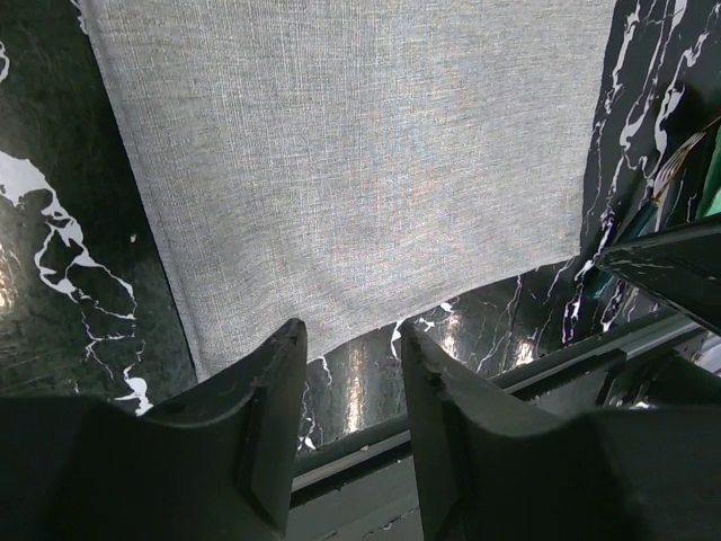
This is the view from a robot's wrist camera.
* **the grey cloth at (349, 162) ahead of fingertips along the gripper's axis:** 8 cm
